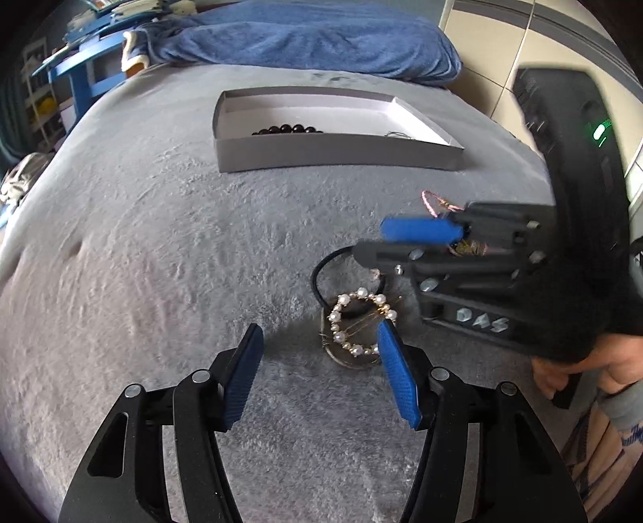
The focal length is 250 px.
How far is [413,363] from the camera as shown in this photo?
80mm

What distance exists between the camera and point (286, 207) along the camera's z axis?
18.7 centimetres

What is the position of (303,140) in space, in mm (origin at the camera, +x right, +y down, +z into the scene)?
(-16, -110, 198)

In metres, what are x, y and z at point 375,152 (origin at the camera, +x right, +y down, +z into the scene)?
(0.054, -0.116, 0.231)

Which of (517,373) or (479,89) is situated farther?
(479,89)

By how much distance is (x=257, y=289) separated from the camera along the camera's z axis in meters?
0.143

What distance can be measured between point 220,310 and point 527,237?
0.178 meters

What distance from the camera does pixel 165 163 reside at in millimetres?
209

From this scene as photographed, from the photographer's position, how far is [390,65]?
69.2 centimetres

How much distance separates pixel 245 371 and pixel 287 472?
0.056 m

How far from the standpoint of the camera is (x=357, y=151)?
0.224m

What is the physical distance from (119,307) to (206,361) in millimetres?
73

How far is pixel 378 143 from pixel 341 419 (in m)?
0.233

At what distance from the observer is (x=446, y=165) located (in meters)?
0.270

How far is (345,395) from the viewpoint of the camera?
4.48 inches

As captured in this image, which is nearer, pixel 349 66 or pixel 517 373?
pixel 517 373

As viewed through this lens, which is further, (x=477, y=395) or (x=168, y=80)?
(x=168, y=80)

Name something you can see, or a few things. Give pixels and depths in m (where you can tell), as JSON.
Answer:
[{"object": "black hair tie", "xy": [345, 277]}, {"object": "pearl ring clip", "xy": [361, 322]}, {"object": "thin silver ring", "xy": [397, 134]}, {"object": "blue blanket", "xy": [305, 36]}, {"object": "grey tray", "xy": [333, 157], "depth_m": 0.224}, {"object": "black bead bracelet", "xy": [287, 130]}]
